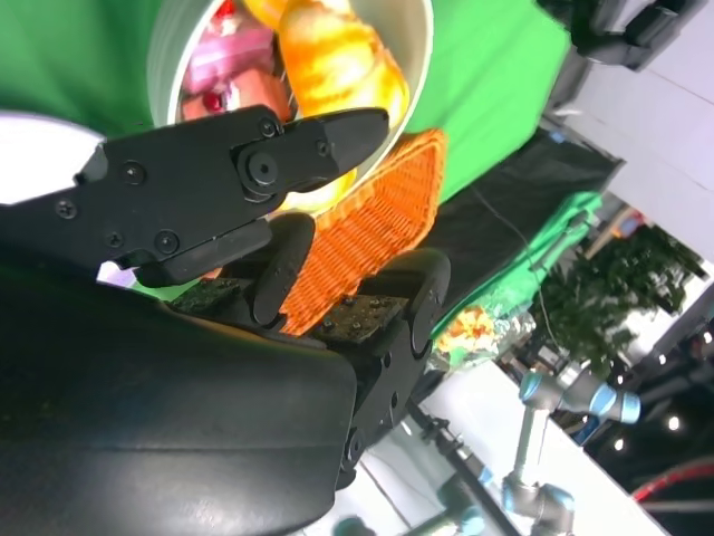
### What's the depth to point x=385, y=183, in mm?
Roughly 549 millimetres.

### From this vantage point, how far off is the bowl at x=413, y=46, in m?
Its depth is about 0.31 metres.

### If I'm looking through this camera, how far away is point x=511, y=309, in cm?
I'd say 106 centimetres.

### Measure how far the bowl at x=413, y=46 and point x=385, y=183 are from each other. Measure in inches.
It comes to 10 inches.

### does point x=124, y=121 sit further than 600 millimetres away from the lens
No.

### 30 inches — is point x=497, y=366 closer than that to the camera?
No.

